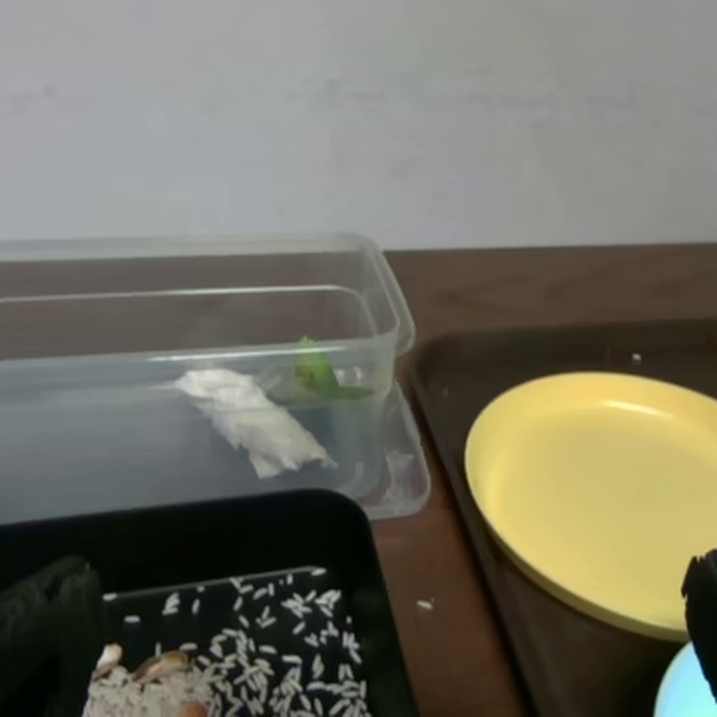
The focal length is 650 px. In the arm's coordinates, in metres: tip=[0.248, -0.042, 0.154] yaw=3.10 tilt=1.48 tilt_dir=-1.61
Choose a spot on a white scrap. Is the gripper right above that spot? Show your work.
White scrap: at (255, 425)
Spot straight below the gripper: below the image
Offset right in the image ≈ -0.055 m
Offset up in the image ≈ 0.171 m
Image right, in the arm's axes = (cos(yaw), sin(yaw)) = (cos(3.10), sin(3.10)) = (-0.999, 0.042)
Image up, in the arm's axes = (-sin(yaw), cos(yaw)) = (-0.042, -0.999)
Move = offset right · image right + offset up · image up = -0.055 · (-0.999, 0.042) + 0.171 · (-0.042, -0.999) = (0.048, -0.173) m
Goal = tip + move = (0.248, -0.042) + (0.048, -0.173) = (0.296, -0.215) m
Distance to move = √(0.048² + (-0.173)²) = 0.180 m
Lined up (within 0.02 m)? 0.180 ≥ 0.02, so no
